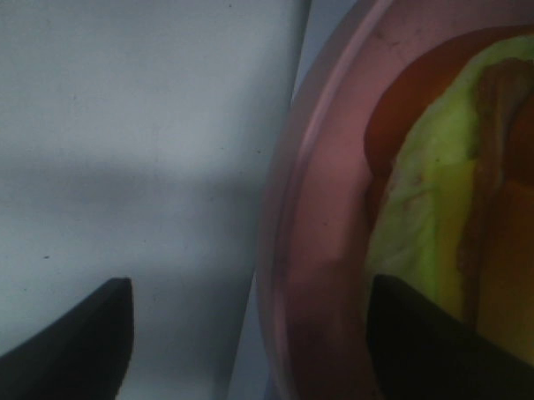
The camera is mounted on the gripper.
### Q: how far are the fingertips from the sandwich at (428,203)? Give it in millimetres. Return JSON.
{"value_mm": 59}

